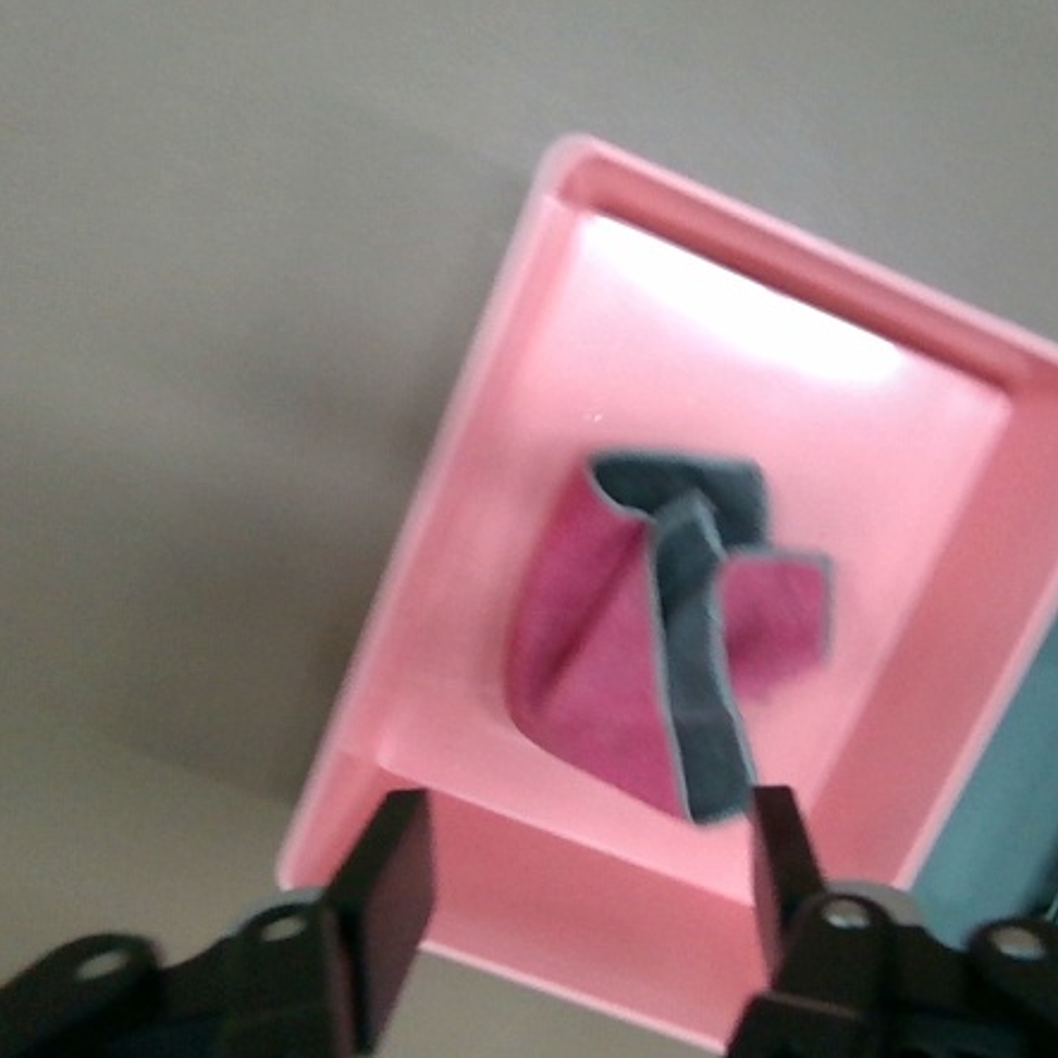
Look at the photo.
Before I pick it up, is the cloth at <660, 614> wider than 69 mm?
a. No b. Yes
b
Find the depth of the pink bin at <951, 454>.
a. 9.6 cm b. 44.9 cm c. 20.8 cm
b
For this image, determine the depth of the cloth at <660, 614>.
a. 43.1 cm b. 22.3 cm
a
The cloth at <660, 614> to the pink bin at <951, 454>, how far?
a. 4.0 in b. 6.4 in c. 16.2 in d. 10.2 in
b
